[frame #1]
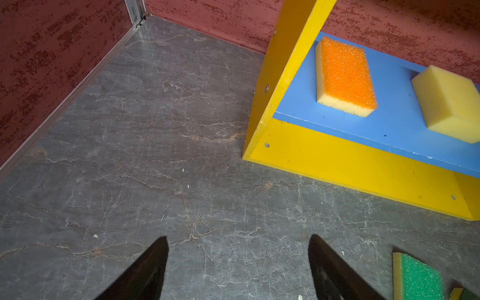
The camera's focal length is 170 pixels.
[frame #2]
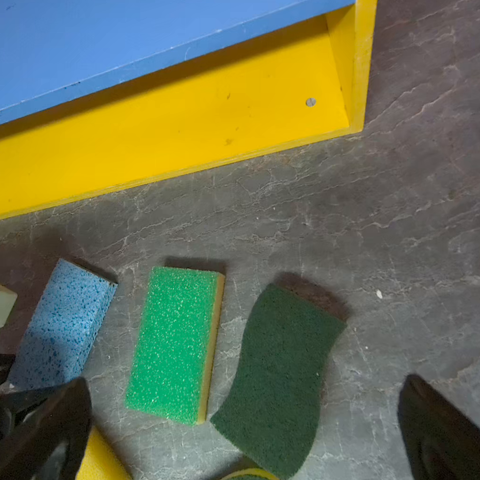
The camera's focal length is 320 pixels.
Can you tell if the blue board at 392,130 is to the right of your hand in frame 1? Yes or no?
Yes
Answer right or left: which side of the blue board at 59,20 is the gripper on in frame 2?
right
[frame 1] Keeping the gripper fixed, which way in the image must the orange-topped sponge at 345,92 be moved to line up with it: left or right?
left
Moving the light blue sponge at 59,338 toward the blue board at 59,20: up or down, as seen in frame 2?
up
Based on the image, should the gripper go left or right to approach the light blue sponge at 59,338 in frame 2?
left
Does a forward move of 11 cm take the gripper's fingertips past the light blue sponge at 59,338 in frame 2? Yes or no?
No
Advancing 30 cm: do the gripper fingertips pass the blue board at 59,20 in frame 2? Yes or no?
Yes
